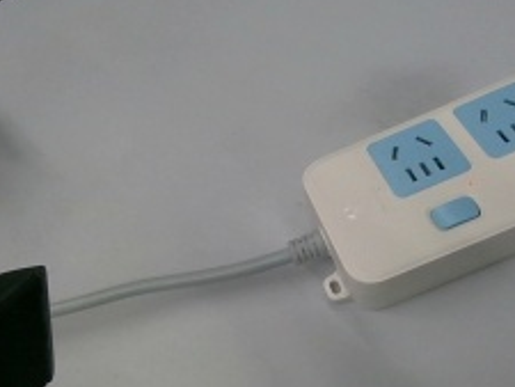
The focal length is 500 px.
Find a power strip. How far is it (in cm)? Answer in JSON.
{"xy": [509, 161], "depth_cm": 20.2}
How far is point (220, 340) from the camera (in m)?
0.234
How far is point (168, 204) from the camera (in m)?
0.285
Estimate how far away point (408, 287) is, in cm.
20.5
